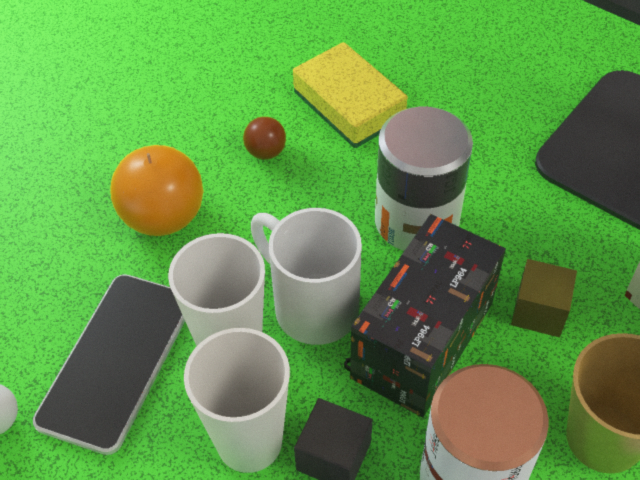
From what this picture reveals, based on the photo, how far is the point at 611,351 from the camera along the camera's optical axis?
25.60 inches

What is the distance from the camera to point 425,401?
0.675m

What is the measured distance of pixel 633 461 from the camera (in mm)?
645

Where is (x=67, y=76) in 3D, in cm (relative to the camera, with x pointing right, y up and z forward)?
(-25.6, 16.6, 93.0)

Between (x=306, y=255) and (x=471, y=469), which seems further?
(x=306, y=255)

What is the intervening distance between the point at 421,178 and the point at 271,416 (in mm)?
224

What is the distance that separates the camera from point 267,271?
781 mm

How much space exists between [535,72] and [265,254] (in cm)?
35.8

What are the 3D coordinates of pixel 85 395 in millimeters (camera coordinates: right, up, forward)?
(-180, -119, 705)

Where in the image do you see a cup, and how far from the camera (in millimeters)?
(610, 401), 692 millimeters

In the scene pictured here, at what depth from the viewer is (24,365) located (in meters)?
0.731

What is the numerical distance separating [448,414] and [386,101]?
0.367 m

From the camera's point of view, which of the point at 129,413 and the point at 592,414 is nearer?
the point at 592,414

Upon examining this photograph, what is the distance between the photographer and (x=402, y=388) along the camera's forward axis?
0.681 metres

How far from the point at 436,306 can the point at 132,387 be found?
242mm

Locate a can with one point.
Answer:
(484,426)

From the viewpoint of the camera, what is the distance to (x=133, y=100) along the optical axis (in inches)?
35.72

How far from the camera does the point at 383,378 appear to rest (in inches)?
27.01

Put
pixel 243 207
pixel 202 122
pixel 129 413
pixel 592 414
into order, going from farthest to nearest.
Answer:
pixel 202 122 > pixel 243 207 > pixel 129 413 > pixel 592 414
